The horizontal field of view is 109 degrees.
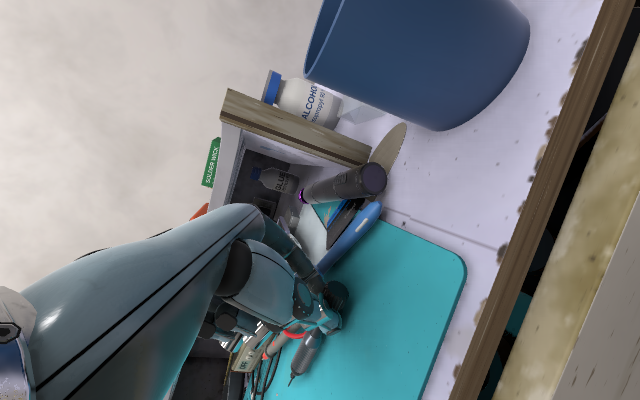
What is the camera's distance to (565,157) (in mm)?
91

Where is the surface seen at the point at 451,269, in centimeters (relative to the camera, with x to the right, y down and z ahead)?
(6.0, 3.2, 10.6)

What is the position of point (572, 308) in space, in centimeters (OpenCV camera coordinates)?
(9.3, 4.0, 8.5)

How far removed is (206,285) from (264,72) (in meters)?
0.596

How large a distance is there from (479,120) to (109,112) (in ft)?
2.142

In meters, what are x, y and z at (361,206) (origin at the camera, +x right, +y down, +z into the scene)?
(0.035, 0.006, 0.196)

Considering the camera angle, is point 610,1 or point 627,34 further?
point 627,34

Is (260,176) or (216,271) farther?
(260,176)

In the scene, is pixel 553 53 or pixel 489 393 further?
pixel 489 393

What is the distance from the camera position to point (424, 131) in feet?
0.500

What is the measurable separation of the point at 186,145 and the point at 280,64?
29.7cm

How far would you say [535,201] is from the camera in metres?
0.090

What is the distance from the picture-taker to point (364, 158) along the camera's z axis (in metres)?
0.211

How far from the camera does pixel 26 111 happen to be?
44.6 cm

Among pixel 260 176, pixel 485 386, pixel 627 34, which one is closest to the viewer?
pixel 627 34

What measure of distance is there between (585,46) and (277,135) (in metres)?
0.166

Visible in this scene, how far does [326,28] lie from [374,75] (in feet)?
0.216

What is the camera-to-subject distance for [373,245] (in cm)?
16.5

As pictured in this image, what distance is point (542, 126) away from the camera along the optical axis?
90 millimetres

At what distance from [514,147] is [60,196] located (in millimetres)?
734

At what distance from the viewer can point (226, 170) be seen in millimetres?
242

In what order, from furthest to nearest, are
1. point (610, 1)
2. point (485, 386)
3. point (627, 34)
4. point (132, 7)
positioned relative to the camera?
point (132, 7) → point (485, 386) → point (627, 34) → point (610, 1)

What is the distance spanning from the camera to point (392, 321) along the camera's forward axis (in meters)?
0.130
